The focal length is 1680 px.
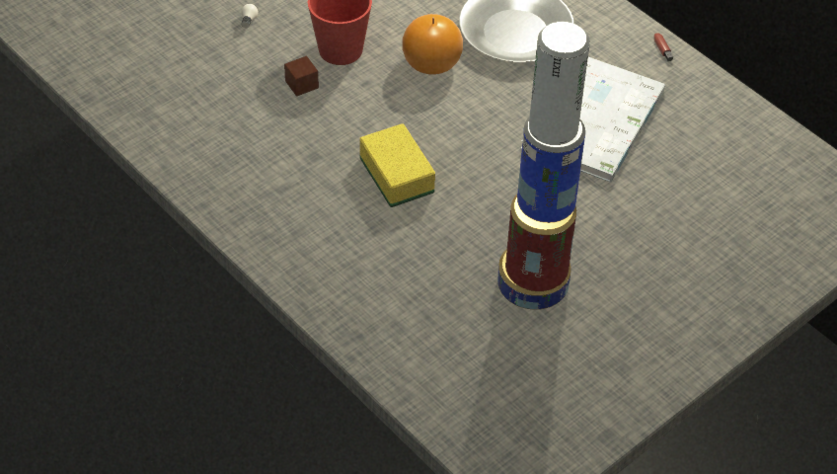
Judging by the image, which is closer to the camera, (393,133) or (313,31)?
(393,133)

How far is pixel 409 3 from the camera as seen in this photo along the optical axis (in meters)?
2.316

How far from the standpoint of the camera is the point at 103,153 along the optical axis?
319.7 cm

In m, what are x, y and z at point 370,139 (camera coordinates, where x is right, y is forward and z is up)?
(-0.060, 2.095, 0.121)

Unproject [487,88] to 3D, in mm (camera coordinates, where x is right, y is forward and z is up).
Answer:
(90, 2212, 195)

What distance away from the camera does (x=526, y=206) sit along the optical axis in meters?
1.861

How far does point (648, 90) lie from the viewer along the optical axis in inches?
86.44

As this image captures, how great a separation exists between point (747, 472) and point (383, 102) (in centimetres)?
99.4

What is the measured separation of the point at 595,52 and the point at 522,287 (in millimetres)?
455

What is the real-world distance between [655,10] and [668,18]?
0.096ft

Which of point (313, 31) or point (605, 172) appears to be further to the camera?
point (313, 31)

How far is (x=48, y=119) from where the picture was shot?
10.666 feet

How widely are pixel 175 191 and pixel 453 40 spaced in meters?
0.410

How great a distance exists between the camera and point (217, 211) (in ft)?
6.770

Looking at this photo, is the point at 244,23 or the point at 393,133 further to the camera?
the point at 244,23

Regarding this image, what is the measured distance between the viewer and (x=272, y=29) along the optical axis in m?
2.277

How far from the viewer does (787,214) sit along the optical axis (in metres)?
2.079

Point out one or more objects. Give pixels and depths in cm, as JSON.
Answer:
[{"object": "can", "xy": [538, 250], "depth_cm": 188.6}]
